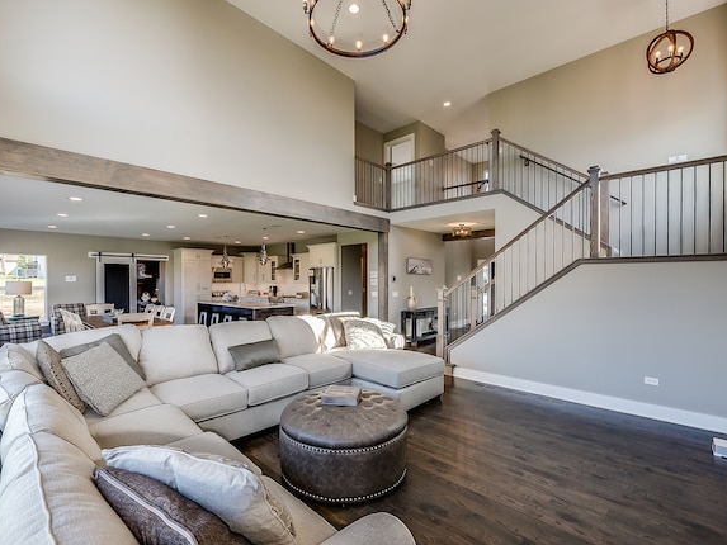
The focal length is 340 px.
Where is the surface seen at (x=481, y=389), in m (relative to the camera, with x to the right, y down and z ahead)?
(1.55, 1.55, 4.54)

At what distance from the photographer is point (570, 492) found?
2401 mm

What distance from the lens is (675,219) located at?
5225mm

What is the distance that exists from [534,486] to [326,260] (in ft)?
21.9

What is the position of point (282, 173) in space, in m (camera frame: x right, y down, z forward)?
(-1.27, -1.55, 5.26)

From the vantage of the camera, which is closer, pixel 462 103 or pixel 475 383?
pixel 475 383

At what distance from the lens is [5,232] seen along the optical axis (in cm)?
736

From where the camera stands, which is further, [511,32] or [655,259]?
[511,32]

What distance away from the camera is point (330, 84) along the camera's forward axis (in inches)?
245

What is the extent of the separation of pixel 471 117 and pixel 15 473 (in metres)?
9.26

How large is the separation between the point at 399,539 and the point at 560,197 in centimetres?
649

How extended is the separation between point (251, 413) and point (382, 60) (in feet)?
19.8

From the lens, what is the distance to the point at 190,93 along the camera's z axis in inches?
167

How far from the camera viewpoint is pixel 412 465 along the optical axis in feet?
8.82

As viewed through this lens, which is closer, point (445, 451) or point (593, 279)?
point (445, 451)

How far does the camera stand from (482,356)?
490 centimetres

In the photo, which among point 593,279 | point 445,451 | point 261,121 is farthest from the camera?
point 261,121

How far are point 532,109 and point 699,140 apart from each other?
2.60 meters

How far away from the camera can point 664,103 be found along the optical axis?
5360 mm

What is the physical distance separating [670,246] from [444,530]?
5607 millimetres

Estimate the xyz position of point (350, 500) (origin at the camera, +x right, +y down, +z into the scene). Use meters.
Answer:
(-0.09, 1.48, 2.21)

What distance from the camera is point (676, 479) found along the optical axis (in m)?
2.59

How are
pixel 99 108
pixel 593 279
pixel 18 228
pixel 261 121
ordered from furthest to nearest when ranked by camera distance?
pixel 18 228, pixel 261 121, pixel 593 279, pixel 99 108
